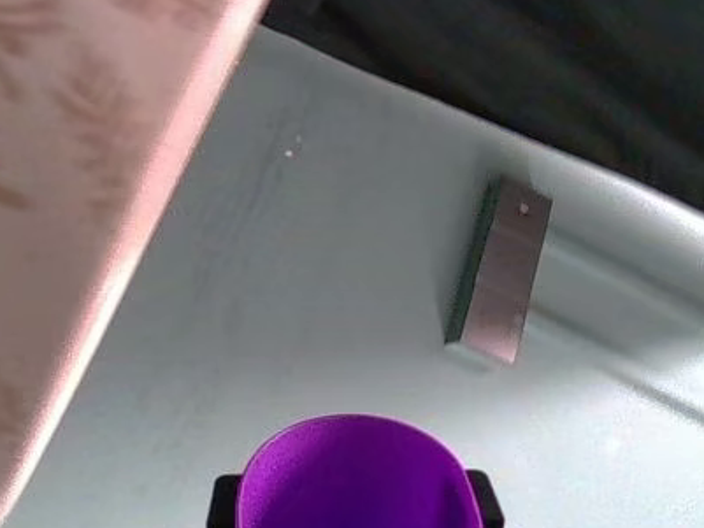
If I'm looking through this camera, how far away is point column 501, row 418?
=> 94.3cm
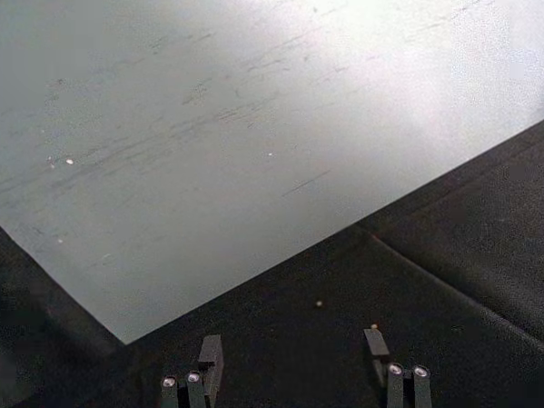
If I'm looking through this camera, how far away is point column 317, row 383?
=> 27.6cm
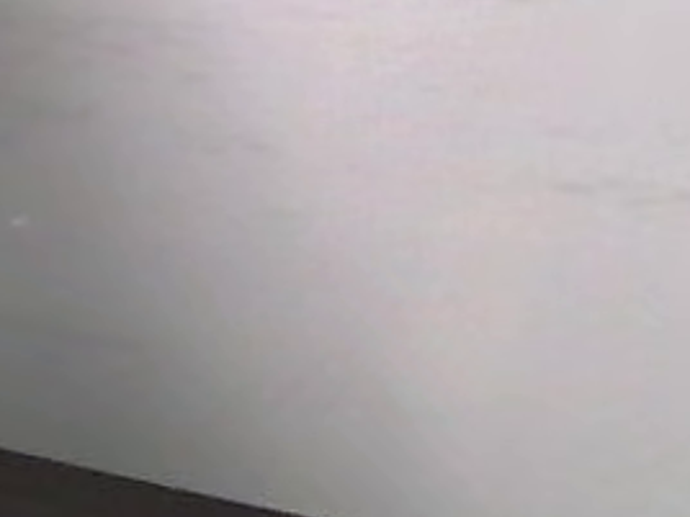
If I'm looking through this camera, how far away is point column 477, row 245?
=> 78.2cm
